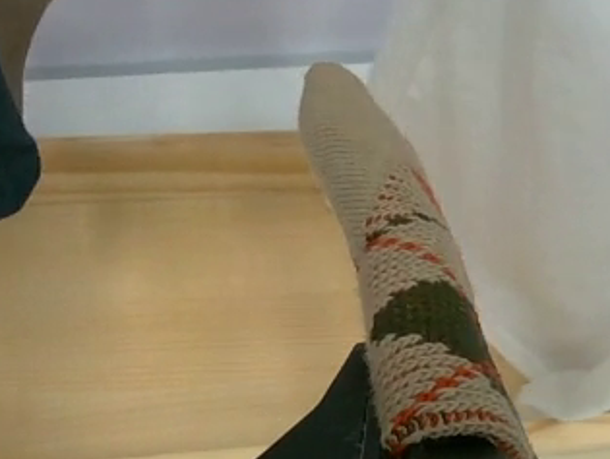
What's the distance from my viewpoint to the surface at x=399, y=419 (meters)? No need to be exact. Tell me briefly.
Along the camera's viewing axis, the surface at x=399, y=419 is 0.10 meters out.

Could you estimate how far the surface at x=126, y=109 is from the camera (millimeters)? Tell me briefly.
The distance from the camera to the surface at x=126, y=109 is 596 millimeters.

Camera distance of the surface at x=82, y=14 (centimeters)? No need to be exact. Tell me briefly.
Along the camera's viewing axis, the surface at x=82, y=14 is 61 centimeters out.

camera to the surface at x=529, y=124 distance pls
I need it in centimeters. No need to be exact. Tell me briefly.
Relative to the camera, the surface at x=529, y=124 sits at a depth of 35 centimeters.

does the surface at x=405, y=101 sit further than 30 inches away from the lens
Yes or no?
no

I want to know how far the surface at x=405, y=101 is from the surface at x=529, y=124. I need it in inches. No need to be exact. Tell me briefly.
The surface at x=405, y=101 and the surface at x=529, y=124 are 4 inches apart.

